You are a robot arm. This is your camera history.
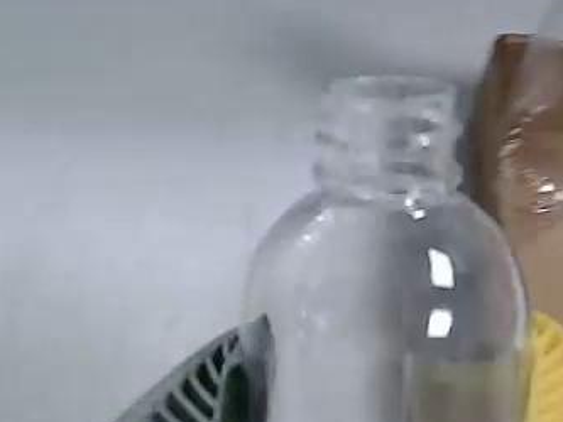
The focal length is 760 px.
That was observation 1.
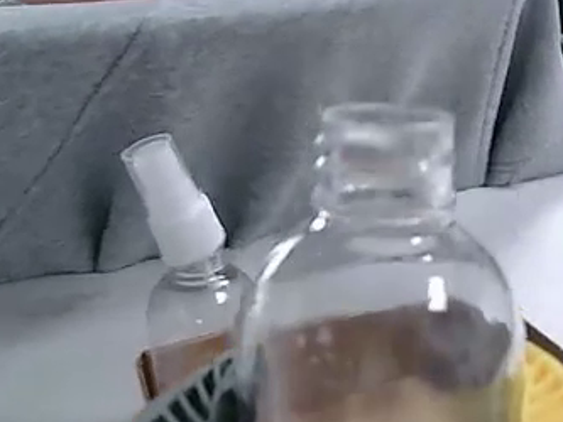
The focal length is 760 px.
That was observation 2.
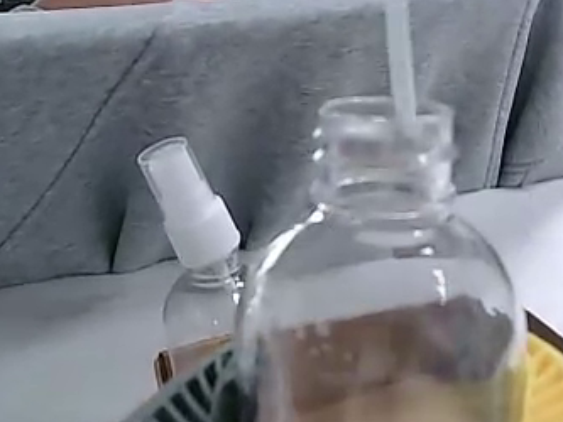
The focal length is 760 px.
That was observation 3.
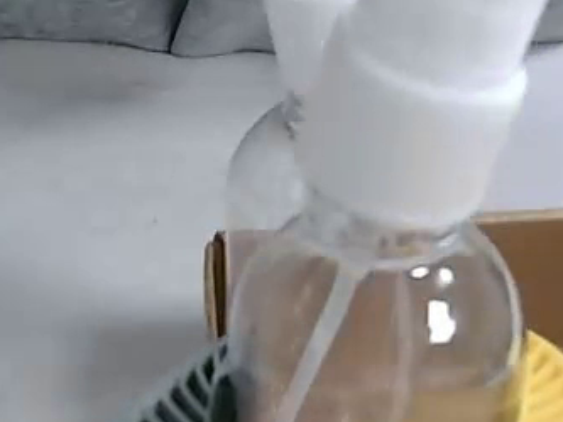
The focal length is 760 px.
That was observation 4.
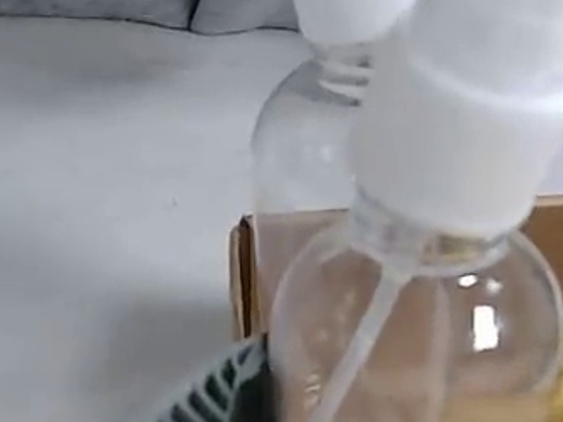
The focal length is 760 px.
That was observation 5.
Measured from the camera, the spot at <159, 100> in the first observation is 317 mm away.
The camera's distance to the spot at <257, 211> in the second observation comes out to 464 mm.
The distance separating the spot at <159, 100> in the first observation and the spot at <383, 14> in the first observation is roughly 109 mm.
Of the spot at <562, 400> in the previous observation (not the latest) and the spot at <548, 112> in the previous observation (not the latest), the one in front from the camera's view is the spot at <562, 400> in the previous observation (not the latest).
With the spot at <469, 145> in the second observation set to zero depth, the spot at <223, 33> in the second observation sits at -167 mm.
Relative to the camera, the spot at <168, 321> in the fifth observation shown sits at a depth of 208 mm.
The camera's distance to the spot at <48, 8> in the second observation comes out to 326 mm.
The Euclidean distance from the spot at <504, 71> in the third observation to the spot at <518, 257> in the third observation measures 117 mm.
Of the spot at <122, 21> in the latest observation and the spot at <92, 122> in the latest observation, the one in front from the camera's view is the spot at <92, 122> in the latest observation.
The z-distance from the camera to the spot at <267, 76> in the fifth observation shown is 299 mm.
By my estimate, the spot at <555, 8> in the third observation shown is 452 mm from the camera.
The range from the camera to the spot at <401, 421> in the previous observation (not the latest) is 88 mm.
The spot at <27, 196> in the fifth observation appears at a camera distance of 241 mm.
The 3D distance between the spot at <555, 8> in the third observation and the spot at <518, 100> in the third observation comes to 75 mm.
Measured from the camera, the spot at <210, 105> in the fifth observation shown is 284 mm away.
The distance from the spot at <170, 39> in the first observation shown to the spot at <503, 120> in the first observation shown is 148 mm.
